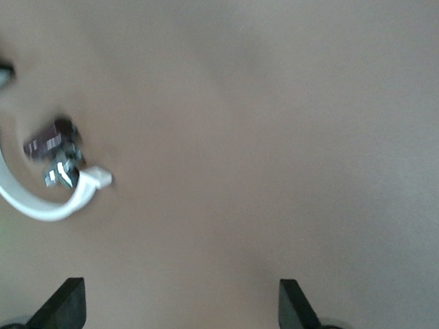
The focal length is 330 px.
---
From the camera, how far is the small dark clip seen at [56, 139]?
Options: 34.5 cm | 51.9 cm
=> 34.5 cm
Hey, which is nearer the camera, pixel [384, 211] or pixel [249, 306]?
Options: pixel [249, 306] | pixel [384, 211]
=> pixel [384, 211]
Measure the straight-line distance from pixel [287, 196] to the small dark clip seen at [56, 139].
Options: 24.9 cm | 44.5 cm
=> 24.9 cm
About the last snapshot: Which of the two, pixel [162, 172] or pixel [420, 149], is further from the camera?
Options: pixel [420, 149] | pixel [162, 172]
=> pixel [162, 172]
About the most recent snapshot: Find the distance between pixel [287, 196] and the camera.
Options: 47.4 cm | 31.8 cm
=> 31.8 cm
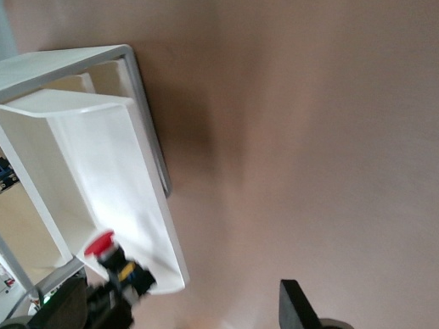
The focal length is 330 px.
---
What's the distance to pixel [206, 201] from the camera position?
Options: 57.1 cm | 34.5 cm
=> 57.1 cm
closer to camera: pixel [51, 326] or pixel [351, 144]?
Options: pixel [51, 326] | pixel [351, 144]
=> pixel [51, 326]
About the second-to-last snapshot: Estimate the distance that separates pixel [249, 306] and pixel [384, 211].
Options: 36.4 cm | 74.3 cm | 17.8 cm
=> 17.8 cm
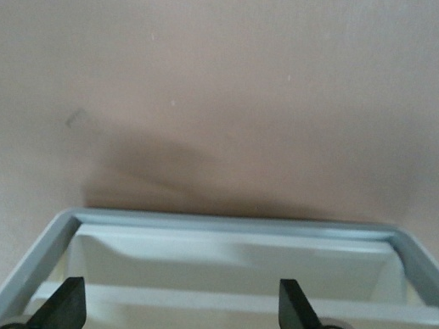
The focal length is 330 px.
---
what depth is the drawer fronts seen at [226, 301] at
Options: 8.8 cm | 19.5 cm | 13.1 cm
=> 19.5 cm
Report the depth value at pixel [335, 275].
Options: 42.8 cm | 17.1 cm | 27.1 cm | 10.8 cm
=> 27.1 cm
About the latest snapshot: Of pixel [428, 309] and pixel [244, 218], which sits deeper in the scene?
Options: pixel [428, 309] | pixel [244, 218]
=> pixel [244, 218]
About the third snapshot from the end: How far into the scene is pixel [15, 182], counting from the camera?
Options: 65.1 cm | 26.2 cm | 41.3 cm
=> 41.3 cm
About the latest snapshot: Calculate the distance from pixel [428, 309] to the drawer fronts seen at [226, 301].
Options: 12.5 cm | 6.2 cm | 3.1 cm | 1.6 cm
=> 12.5 cm
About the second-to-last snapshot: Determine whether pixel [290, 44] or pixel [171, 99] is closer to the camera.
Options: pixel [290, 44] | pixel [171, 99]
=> pixel [290, 44]
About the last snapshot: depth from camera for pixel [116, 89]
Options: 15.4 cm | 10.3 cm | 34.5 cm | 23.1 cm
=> 23.1 cm
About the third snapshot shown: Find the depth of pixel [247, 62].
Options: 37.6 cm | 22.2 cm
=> 22.2 cm
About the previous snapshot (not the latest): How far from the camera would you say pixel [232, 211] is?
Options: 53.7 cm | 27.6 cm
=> 53.7 cm
